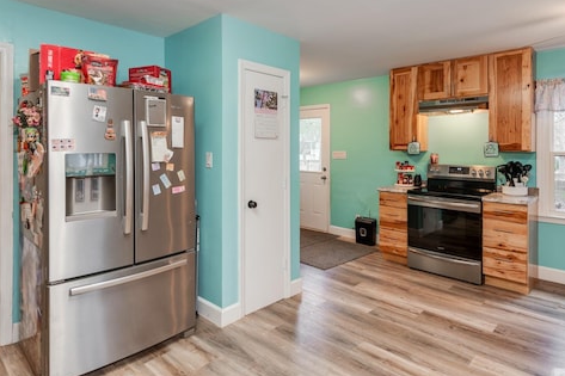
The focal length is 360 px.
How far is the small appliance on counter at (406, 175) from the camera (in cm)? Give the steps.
Endpoints: (405, 161), (405, 185)
True size ~ 32.6 cm
Apparent size = 185 - 161 = 24 px
Depth = focal length * true size / apparent size = 360 * 32.6 / 24 = 489.0 cm
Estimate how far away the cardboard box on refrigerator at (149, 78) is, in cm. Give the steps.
Endpoints: (128, 72), (171, 80)
True size ~ 32.7 cm
Apparent size = sqrt((171 - 128)**2 + (80 - 72)**2) = 44 px
Depth = focal length * true size / apparent size = 360 * 32.7 / 44 = 267.5 cm
